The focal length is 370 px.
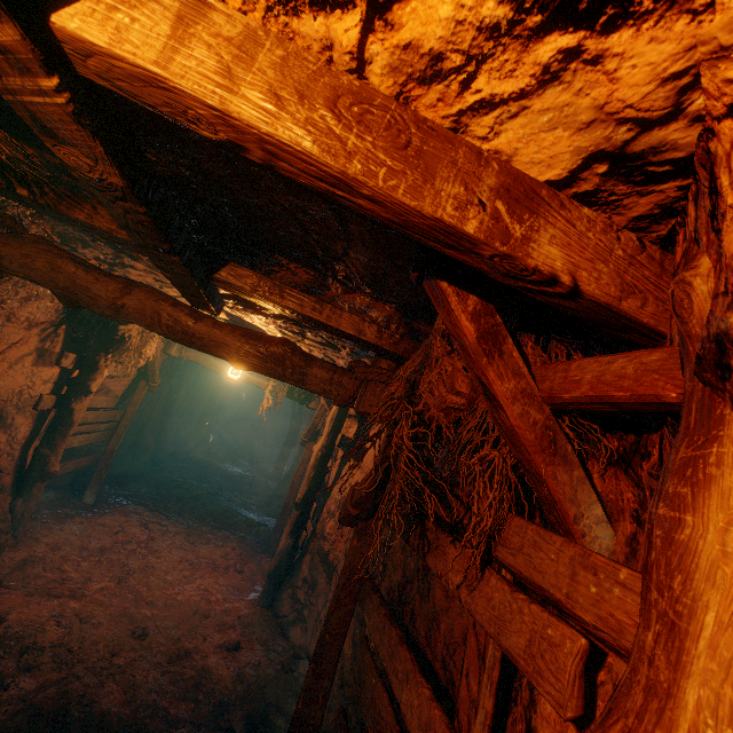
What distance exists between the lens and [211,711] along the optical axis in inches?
162

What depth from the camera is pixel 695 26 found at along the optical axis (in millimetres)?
740

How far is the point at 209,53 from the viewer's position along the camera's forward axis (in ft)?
3.04

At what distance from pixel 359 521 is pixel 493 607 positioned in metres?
1.70

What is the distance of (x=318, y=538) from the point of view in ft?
20.5

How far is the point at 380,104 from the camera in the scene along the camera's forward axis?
1.02 meters

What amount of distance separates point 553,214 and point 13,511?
7866 millimetres

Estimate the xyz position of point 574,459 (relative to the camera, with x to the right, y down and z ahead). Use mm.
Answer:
(912, 410, 1608)

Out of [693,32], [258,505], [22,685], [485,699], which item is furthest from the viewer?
[258,505]

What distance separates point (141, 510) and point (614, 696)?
9.87 m

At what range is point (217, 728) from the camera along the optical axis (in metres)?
3.95

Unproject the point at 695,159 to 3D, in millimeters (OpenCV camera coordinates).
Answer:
(880, -552, 979)

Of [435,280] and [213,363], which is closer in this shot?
[435,280]

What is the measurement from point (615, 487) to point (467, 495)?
760 millimetres

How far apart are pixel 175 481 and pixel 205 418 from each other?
5956 millimetres

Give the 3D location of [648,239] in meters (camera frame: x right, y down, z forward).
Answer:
(1.03, -0.46, 1.34)

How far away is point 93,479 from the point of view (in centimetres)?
819

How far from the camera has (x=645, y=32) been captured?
0.78 m

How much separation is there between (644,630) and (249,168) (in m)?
2.17

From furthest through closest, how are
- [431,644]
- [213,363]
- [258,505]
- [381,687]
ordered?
[258,505] > [213,363] > [431,644] > [381,687]

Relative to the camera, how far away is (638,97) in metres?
0.90

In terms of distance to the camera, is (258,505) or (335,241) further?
(258,505)

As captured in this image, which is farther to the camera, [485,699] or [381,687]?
[381,687]
